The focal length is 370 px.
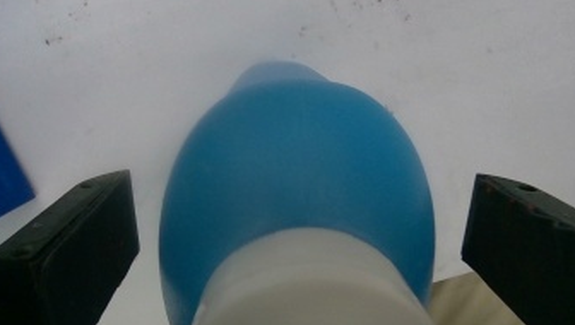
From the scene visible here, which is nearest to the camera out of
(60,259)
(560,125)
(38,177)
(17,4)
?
(60,259)

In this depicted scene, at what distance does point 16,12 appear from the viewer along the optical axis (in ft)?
0.651

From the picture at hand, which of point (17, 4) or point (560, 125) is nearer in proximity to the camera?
point (17, 4)

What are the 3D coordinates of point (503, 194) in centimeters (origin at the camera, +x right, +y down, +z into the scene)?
(4.9, 0.7, 8.7)

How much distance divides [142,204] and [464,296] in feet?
0.911

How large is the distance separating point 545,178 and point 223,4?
22.9cm

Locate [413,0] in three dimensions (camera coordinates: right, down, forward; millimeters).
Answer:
(71, -92, 215)

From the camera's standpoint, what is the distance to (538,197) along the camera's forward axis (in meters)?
0.085

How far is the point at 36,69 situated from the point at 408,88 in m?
0.220

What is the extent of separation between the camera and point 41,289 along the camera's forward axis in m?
0.059

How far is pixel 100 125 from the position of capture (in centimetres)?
21.8

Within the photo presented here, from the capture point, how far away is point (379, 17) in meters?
0.216

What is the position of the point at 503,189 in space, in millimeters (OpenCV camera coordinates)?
(50, 6, 89)

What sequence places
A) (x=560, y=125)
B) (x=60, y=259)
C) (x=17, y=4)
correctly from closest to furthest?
(x=60, y=259), (x=17, y=4), (x=560, y=125)

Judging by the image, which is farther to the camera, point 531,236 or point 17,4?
point 17,4

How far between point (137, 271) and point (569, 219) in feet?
0.777

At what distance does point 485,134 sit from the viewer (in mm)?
239

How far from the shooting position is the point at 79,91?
0.212 meters

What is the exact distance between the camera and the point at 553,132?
0.793 feet

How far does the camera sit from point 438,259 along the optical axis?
0.848 feet

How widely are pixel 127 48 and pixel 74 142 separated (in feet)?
0.219

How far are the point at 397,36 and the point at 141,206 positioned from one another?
18.7cm

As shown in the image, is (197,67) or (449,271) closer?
(197,67)
